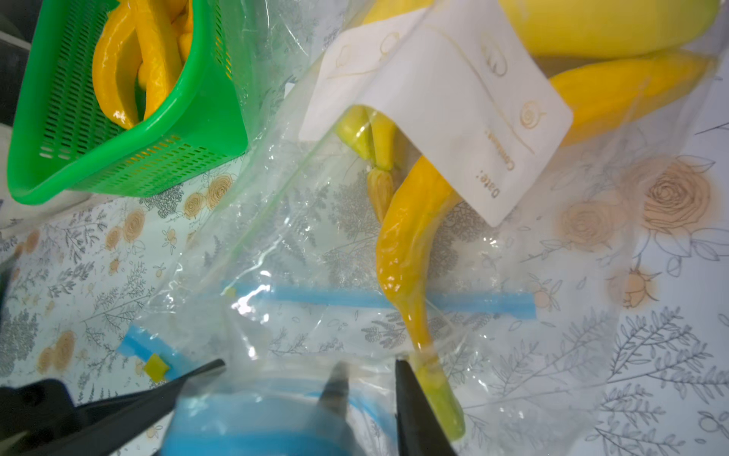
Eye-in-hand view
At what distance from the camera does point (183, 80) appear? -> about 17.8 centimetres
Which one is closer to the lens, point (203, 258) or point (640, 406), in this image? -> point (640, 406)
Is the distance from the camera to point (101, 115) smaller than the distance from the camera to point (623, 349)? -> no
